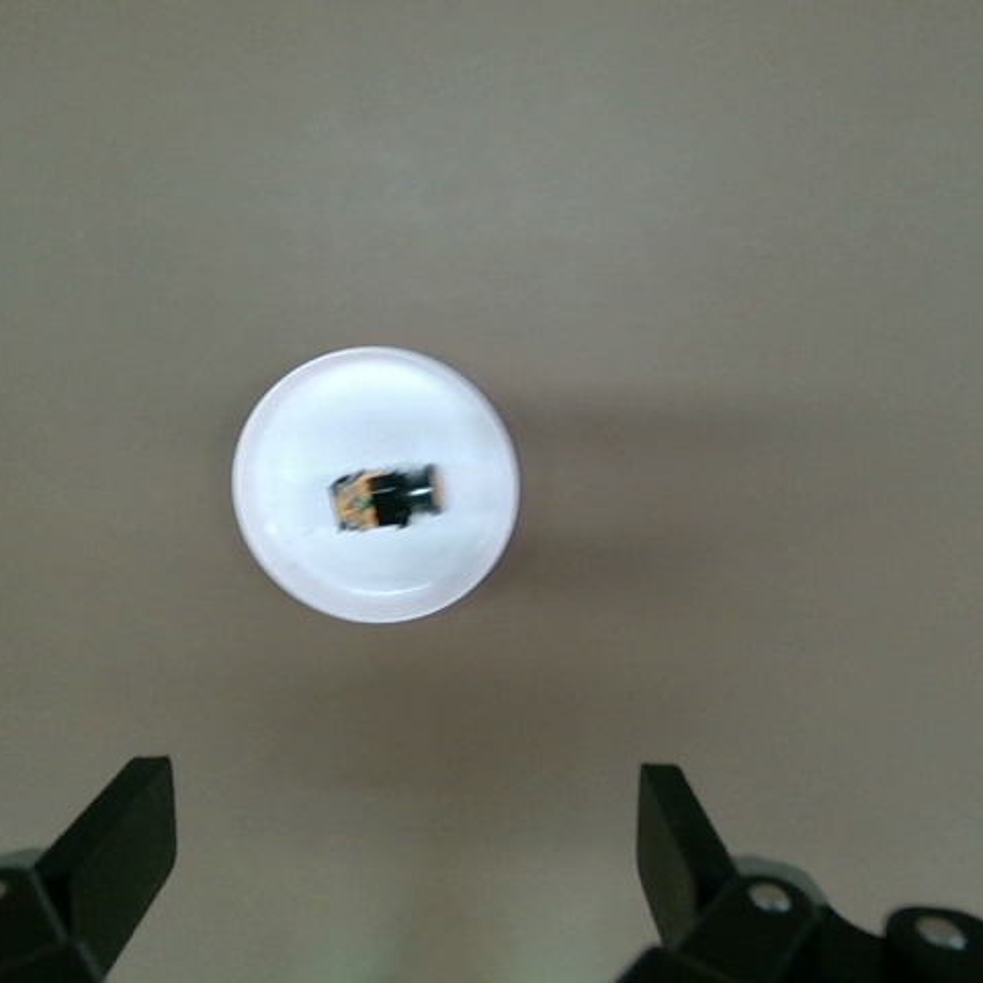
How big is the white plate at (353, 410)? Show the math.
Real size: about 18.6 cm
Edges: (234, 485), (517, 485)
Size in the image = 517 - 234 = 283 px
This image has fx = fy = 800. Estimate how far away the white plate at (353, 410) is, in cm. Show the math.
Distance = focal length * real size / size in the image = 800 * 18.6 / 283 = 52.6 cm
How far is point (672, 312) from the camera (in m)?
0.500
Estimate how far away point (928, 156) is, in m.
0.472
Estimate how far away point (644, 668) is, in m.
0.560
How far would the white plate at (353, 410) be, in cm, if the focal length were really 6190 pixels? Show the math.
Distance = focal length * real size / size in the image = 6190 * 18.6 / 283 = 406.8 cm
